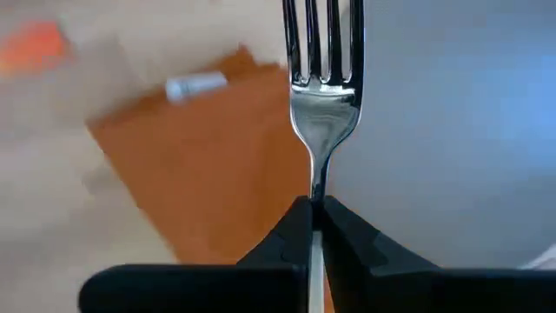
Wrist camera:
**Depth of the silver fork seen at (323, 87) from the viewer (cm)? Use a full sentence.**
From the look of it, the silver fork seen at (323, 87) is 10.1 cm from the camera.

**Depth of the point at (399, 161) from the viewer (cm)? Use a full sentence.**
From the look of it, the point at (399, 161) is 23.6 cm from the camera.

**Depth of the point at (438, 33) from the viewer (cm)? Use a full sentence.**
From the look of it, the point at (438, 33) is 21.2 cm from the camera.

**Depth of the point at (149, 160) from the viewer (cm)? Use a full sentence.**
From the look of it, the point at (149, 160) is 16.6 cm from the camera.

